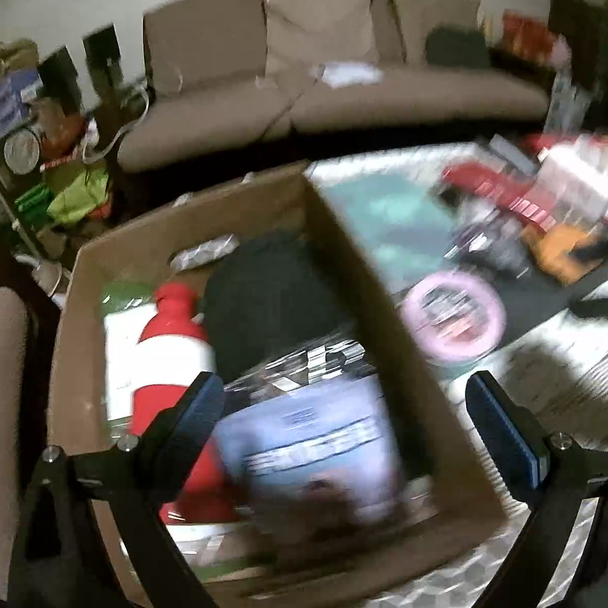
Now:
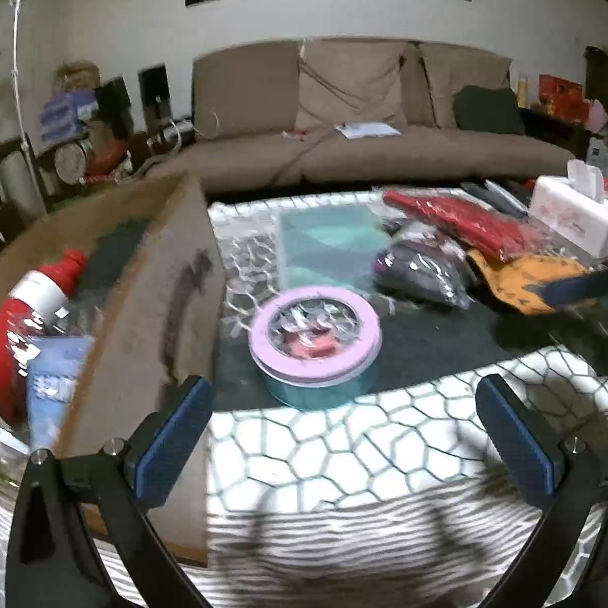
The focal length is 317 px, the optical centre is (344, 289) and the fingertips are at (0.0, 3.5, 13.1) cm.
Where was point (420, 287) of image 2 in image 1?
[498, 263]
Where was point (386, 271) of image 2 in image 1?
[472, 252]
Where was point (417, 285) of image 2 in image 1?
[496, 261]
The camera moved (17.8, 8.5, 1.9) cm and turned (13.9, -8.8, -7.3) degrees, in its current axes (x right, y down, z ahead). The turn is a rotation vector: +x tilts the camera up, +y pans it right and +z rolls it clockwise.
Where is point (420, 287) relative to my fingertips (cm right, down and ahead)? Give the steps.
Same point in image 1: (498, 263)
Lens distortion: too large to triangulate
Estimated depth ≈ 32.3 cm
Right of the camera ≈ 7.9 cm
Down from the camera ≈ -0.2 cm
From the fingertips = (right, down, depth) - fingertips = (7.9, -0.2, 32.3) - (0.0, 3.5, 13.1) = (7.9, -3.7, 19.2) cm
Is that point where the fingertips would close? no
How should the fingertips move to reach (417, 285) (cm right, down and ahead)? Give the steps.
Same point in image 1: (496, 261)
Lens distortion: too large to triangulate
Estimated depth ≈ 32.5 cm
Right of the camera ≈ 7.7 cm
Down from the camera ≈ -0.4 cm
From the fingertips = (right, down, depth) - fingertips = (7.7, -0.4, 32.5) - (0.0, 3.5, 13.1) = (7.7, -3.9, 19.4) cm
Is that point where the fingertips would close? no
